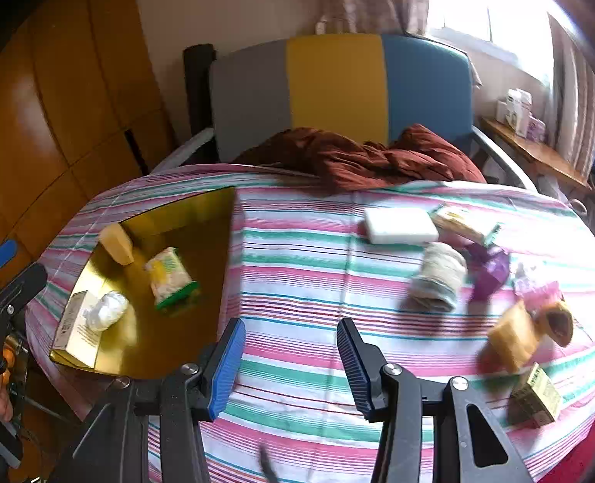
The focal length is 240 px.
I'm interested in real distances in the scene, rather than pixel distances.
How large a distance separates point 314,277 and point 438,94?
88.9 centimetres

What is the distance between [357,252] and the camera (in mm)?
284

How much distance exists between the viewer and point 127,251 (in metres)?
0.319

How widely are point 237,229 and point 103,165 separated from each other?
1.071 metres

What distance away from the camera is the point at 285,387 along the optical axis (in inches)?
6.91

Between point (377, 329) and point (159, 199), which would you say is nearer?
point (377, 329)

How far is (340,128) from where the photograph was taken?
836mm

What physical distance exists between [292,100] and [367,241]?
77.0cm

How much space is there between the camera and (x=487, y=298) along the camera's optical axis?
0.693 feet

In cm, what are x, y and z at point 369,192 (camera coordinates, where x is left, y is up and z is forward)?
(-11.9, 8.3, 37.6)

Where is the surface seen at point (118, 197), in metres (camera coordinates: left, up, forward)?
(0.551, 0.150, 0.571)

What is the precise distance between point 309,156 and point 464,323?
337mm

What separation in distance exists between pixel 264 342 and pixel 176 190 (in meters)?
0.435

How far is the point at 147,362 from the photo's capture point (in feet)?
0.661

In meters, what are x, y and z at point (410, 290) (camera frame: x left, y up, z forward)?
(-0.118, -0.048, 0.222)

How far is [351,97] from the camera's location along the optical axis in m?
0.756

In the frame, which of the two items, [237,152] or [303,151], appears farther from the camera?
[237,152]

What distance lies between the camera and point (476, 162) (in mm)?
973

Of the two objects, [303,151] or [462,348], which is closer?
[462,348]

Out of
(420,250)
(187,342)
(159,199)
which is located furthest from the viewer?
(159,199)

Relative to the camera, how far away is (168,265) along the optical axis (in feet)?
0.908

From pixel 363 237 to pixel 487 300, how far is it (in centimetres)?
18.5

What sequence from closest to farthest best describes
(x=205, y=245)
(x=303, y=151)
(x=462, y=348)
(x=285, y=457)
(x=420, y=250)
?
(x=285, y=457), (x=462, y=348), (x=420, y=250), (x=205, y=245), (x=303, y=151)
